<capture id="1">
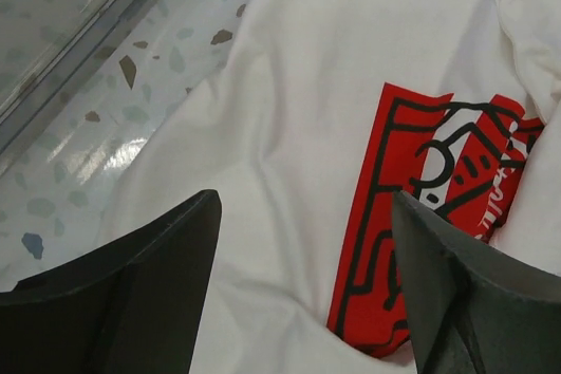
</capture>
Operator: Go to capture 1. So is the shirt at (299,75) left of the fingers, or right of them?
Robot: left
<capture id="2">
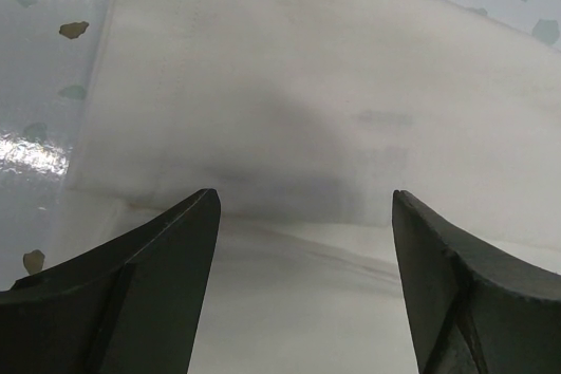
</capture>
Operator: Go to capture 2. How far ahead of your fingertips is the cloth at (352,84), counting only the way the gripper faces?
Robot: 5.0 centimetres
